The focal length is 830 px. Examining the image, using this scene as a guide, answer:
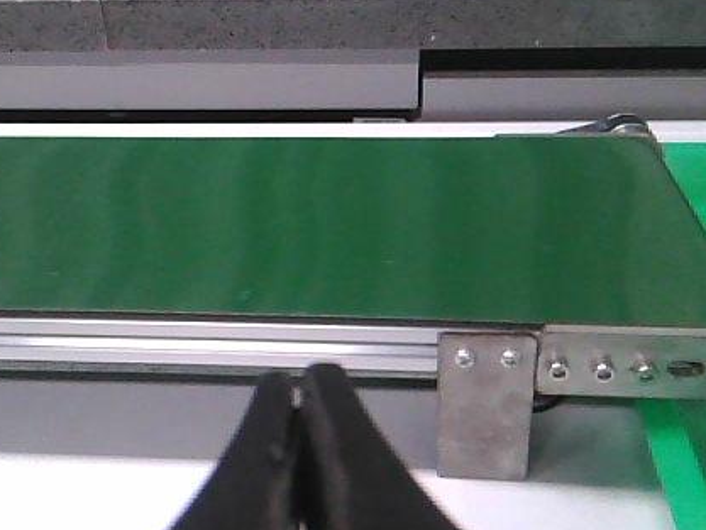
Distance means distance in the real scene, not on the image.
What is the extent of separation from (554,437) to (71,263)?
0.688 feet

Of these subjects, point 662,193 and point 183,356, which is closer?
point 183,356

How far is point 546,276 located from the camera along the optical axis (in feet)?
1.047

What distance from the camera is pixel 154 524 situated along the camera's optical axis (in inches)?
12.45

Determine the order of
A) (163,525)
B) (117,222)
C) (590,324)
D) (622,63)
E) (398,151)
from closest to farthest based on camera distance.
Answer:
(590,324) → (163,525) → (117,222) → (398,151) → (622,63)

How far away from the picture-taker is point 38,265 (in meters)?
0.336

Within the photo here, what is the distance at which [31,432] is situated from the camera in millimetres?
356

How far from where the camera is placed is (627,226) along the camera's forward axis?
0.348m

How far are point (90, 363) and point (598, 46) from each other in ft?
1.309

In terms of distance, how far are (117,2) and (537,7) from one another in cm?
28.4

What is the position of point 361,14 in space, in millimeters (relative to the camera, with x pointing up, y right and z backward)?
(170, 6, -553)

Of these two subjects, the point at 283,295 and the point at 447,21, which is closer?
the point at 283,295

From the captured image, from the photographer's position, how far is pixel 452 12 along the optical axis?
54.8 centimetres

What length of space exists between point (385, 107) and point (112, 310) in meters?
0.345

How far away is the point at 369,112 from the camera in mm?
609

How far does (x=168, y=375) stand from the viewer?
14.96 inches

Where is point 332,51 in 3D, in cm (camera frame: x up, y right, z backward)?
(15.1, -1.4, -58.0)

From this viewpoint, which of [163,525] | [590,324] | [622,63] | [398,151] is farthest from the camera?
[622,63]

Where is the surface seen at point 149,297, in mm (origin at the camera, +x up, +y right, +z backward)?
(-12, -78, -315)

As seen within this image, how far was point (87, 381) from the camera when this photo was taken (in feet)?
1.254

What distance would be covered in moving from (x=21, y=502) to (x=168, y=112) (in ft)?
1.156

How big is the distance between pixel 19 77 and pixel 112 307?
0.358m

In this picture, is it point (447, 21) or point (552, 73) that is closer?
point (447, 21)
